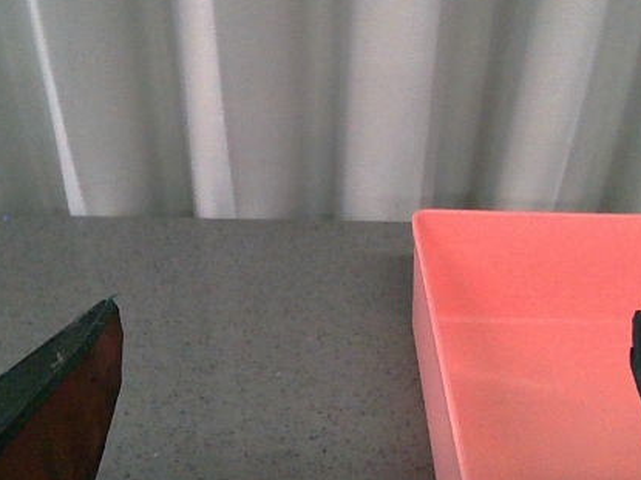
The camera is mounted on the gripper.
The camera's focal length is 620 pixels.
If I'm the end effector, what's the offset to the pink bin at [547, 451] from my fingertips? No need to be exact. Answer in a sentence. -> Relative to the jaws and in their own frame, the pink bin at [547, 451] is 15 cm right, 29 cm down and 19 cm forward.
